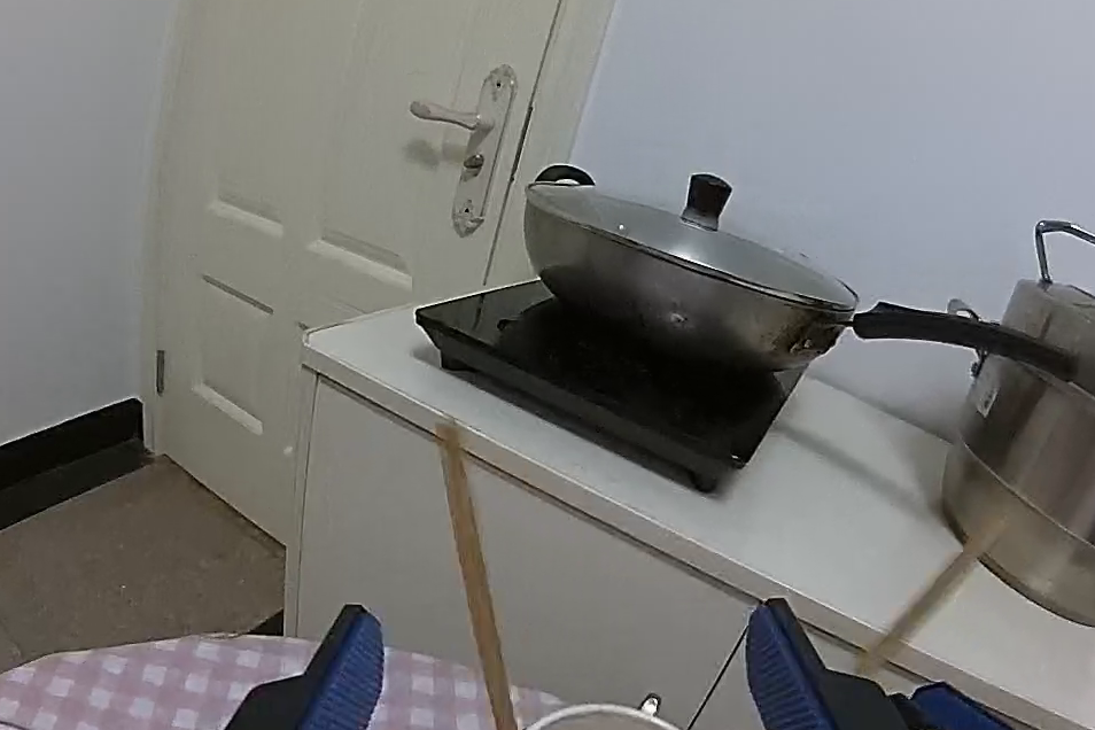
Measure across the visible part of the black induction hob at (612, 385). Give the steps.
Real size ~ 28.3 cm
Endpoints: (414, 310), (761, 442)
Apparent size = sqrt((761 - 414)**2 + (442 - 310)**2) = 371 px
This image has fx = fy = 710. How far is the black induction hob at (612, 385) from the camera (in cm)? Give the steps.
Depth = focal length * real size / apparent size = 710 * 28.3 / 371 = 54.2 cm
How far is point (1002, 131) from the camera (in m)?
0.656
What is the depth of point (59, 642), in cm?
99.9
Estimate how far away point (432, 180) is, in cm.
101.4
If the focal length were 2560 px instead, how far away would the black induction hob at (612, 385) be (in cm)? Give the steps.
Depth = focal length * real size / apparent size = 2560 * 28.3 / 371 = 195.3 cm
